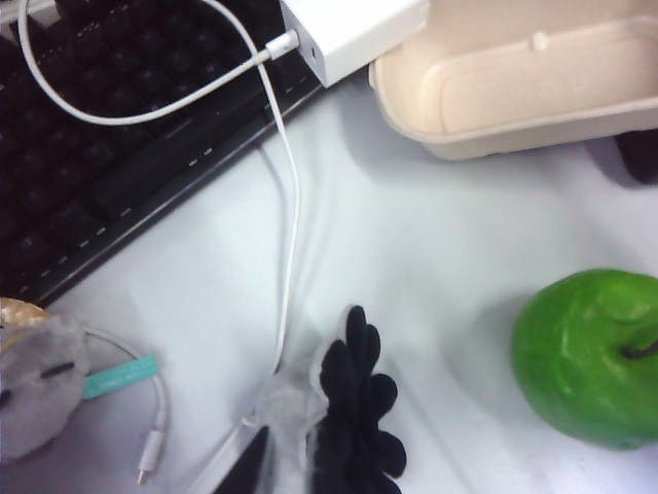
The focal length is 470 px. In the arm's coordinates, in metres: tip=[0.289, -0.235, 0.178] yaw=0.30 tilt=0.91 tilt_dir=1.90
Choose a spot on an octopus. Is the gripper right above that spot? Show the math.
Octopus: pixel (355, 422)
Spot straight below the gripper: (326, 442)
Offset right in the image ≈ 0.014 m
Offset up in the image ≈ 0.007 m
Image right, in the arm's axes = (cos(yaw), sin(yaw)) = (cos(0.30), sin(0.30)) = (0.955, 0.296)
Image up, in the arm's axes = (-sin(yaw), cos(yaw)) = (-0.296, 0.955)
Move = offset right × image right + offset up × image up = 0.014 × (0.955, 0.296) + 0.007 × (-0.296, 0.955) = (0.011, 0.011) m
Target = tip + move = (0.289, -0.235) + (0.011, 0.011) = (0.300, -0.224) m
Distance to move = √(0.011² + 0.011²) = 0.016 m
Lined up (within 0.02 m)? 0.016 < 0.02, so yes
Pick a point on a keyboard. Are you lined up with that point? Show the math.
Keyboard: pixel (103, 165)
Spot straight below the gripper: (326, 442)
Offset right in the image ≈ -0.118 m
Offset up in the image ≈ 0.129 m
Image right, in the arm's axes = (cos(yaw), sin(yaw)) = (cos(0.30), sin(0.30)) = (0.955, 0.296)
Image up, in the arm's axes = (-sin(yaw), cos(yaw)) = (-0.296, 0.955)
Move = offset right × image right + offset up × image up = -0.118 × (0.955, 0.296) + 0.129 × (-0.296, 0.955) = (-0.151, 0.088) m
Target = tip + move = (0.289, -0.235) + (-0.151, 0.088) = (0.138, -0.147) m
Distance to move = √((-0.151)² + 0.088²) = 0.175 m
Lined up (within 0.02 m)? 0.175 ≥ 0.02, so no
